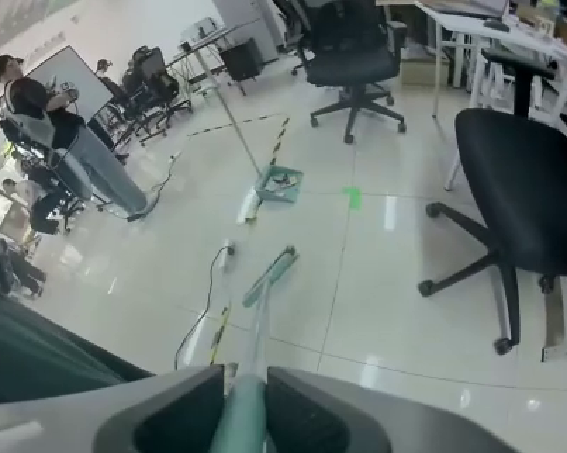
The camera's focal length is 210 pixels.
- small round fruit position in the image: Not found.
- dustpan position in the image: (283, 184)
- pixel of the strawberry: Not in the image.
